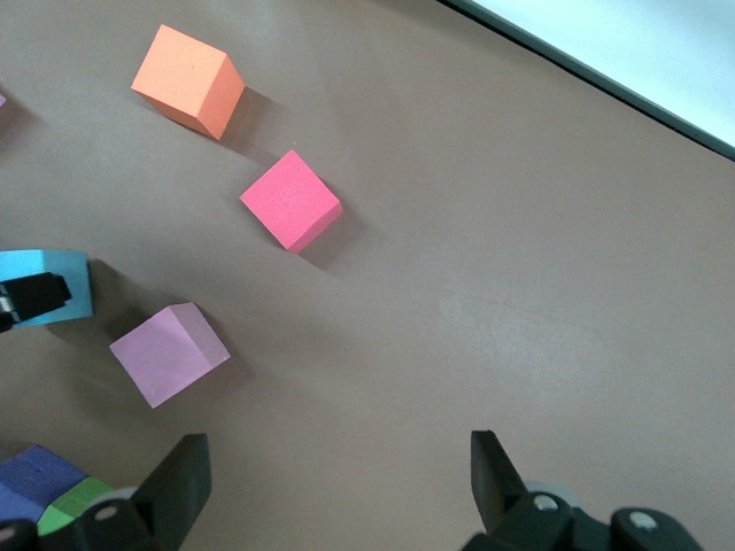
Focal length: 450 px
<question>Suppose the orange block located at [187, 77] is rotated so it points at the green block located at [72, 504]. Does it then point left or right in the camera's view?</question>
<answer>Left</answer>
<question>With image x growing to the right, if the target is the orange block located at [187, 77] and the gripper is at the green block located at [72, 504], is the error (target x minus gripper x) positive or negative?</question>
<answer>Positive</answer>
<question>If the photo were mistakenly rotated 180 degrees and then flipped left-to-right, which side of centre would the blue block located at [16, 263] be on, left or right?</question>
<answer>Left</answer>
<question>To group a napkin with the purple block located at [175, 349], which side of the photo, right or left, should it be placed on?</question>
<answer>Left</answer>
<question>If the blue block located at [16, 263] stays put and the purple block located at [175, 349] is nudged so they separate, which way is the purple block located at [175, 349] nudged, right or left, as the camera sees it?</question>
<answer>Right</answer>
